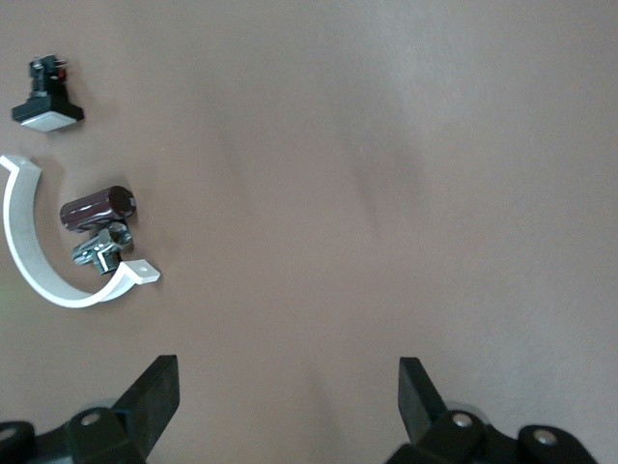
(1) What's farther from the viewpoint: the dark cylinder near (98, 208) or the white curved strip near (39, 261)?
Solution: The white curved strip.
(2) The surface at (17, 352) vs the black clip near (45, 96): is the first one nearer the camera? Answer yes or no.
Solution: No.
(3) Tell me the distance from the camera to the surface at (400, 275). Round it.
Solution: About 27 cm.
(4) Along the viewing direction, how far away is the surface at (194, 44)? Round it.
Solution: About 31 cm.
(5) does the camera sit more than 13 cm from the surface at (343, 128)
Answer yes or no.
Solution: Yes.
